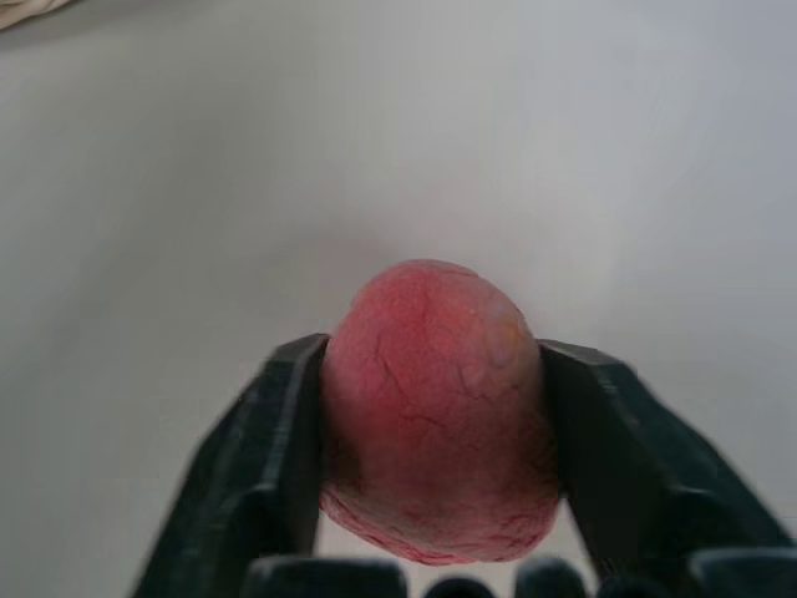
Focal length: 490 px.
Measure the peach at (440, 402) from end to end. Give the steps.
Actual size ≈ 5.1 cm
Opposite edges: (440, 262), (440, 563)
Apparent size = 563 − 262 = 301 px
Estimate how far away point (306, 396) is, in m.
0.075
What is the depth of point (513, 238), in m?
0.146
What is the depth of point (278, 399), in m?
0.068
